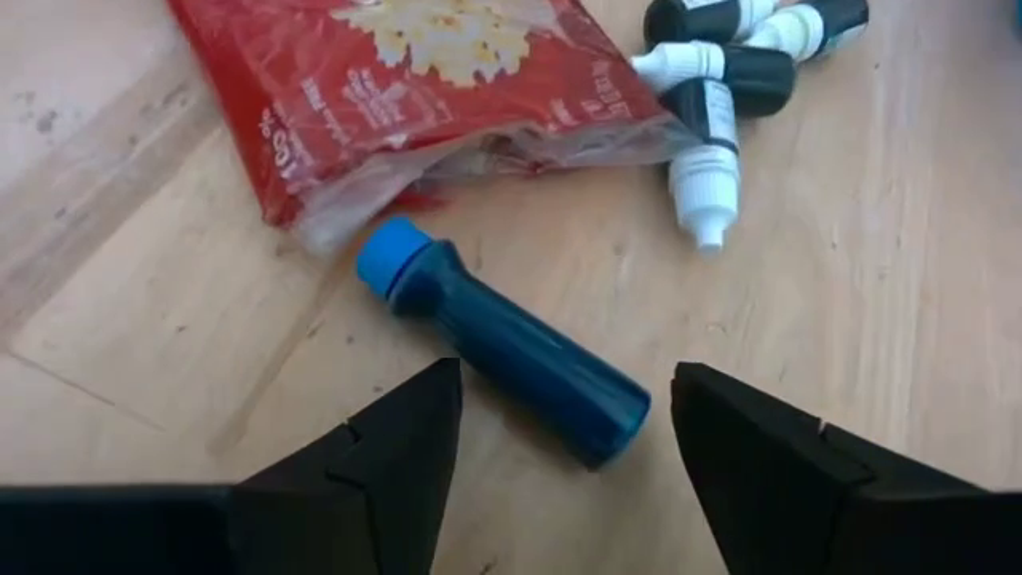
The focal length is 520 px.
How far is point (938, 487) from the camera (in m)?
0.057
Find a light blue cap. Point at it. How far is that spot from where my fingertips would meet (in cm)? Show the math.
Where the fingertips would meet: pixel (563, 378), depth ≈ 10.9 cm
Light blue cap: pixel (392, 254), depth ≈ 10.2 cm
Ahead = object depth - fingertip depth = 10.2 - 10.9 = -0.7 cm
Right of the fingertips ≈ -3.5 cm
Down from the fingertips ≈ -2.6 cm
Distance = √(ahead² + right² + down²) = √((-0.7)² + (-3.5)² + (-2.6)²) = 4.4 cm
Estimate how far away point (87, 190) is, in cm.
11.2
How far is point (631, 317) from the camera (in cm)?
12.5
